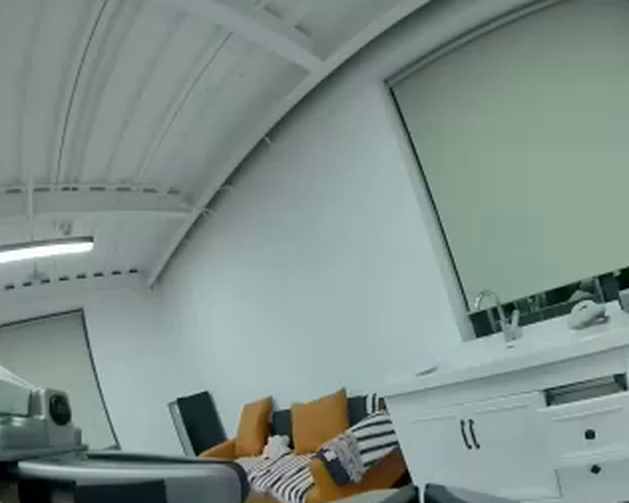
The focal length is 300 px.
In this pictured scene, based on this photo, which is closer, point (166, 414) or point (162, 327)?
point (166, 414)

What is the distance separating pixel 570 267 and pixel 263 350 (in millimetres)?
2393

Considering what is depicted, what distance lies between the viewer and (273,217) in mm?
2531

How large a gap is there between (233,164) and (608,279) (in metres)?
2.82

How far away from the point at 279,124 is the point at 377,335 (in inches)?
72.99

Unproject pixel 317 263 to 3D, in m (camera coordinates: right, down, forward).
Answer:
(0.018, 0.080, 2.143)

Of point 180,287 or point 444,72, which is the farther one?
point 180,287

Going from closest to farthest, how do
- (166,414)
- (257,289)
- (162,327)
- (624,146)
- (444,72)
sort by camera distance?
(624,146), (444,72), (257,289), (166,414), (162,327)

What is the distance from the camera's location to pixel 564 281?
1154 mm

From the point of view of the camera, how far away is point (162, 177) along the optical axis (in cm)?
297.9

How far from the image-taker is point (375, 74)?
1.93 metres

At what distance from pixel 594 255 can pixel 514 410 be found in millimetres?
929

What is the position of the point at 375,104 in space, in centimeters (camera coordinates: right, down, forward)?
(32.9, -93.6, 189.8)

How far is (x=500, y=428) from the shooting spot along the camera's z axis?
776mm

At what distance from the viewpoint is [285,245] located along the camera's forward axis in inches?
94.81

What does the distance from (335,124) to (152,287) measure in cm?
375.5

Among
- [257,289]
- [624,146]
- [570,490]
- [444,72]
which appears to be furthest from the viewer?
[257,289]

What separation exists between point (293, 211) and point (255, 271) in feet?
2.17

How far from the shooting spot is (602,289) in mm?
1047

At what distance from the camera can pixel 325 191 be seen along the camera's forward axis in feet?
7.00

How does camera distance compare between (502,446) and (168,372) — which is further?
(168,372)

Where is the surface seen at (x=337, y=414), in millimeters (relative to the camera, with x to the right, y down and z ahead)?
(98, 1022, 1746)

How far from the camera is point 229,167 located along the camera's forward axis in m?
2.79
